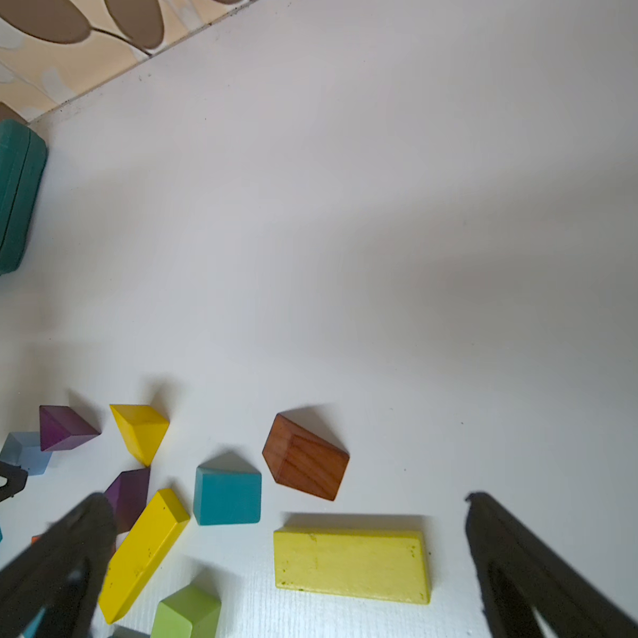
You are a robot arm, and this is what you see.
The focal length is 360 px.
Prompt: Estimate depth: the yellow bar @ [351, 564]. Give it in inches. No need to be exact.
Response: roughly 8 in

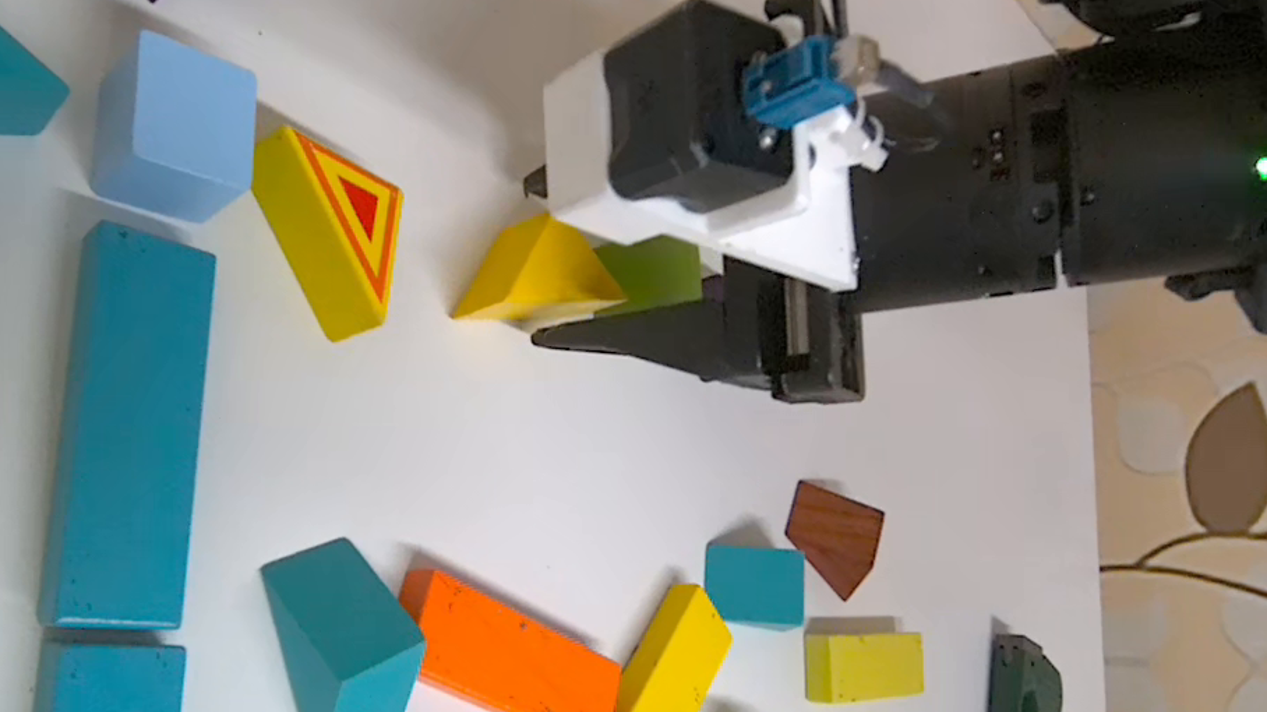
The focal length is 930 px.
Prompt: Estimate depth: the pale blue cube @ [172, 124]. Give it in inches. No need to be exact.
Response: roughly 9 in

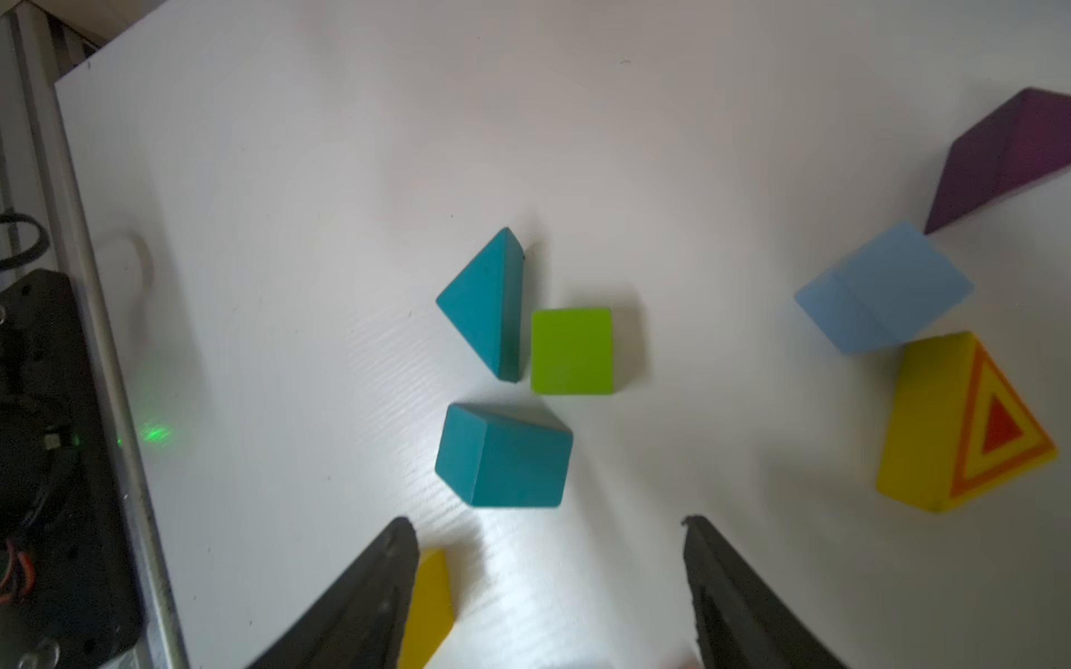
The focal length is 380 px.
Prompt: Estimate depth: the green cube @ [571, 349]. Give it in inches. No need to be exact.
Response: roughly 5 in

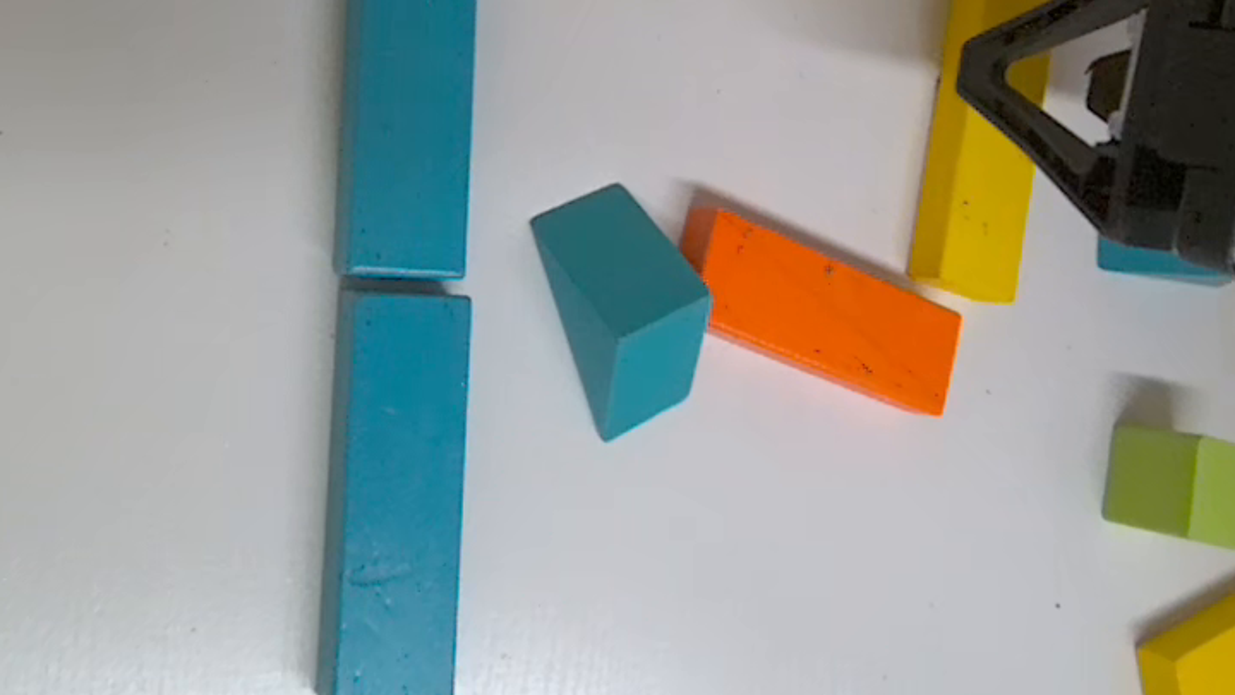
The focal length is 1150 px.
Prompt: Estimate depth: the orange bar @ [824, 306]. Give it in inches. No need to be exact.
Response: roughly 12 in

